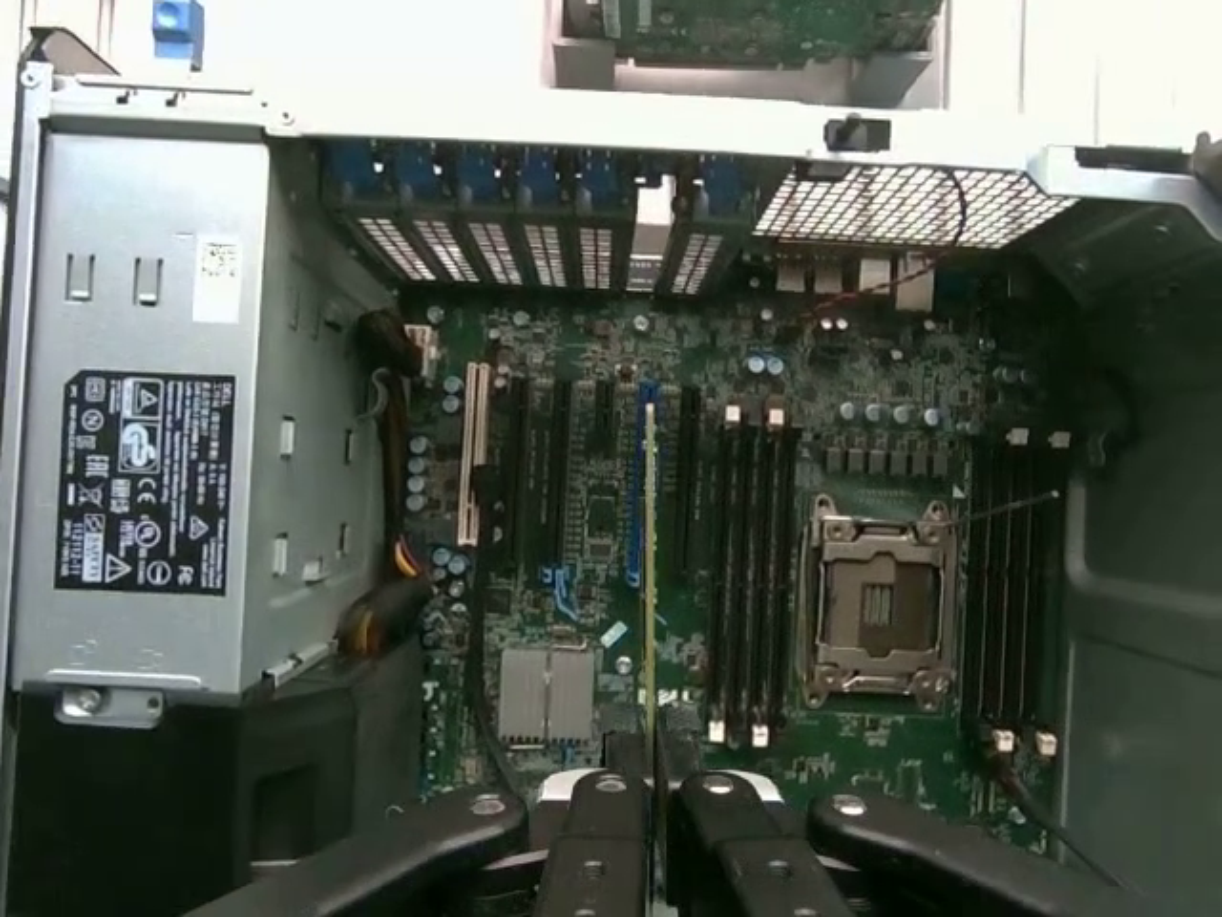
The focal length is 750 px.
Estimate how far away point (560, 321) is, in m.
0.368
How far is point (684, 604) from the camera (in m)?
0.364
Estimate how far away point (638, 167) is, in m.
0.255
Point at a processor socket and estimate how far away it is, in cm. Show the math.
Pixel: (875, 577)
Edge pixels: (875, 692), (881, 520)
Size in pixels = sqrt((881 - 875)^2 + (692 - 520)^2) = 172 px
Physical size: about 8.3 cm
Distance = focal length * physical size / size in pixels = 750 * 8.3 / 172 = 36.2 cm
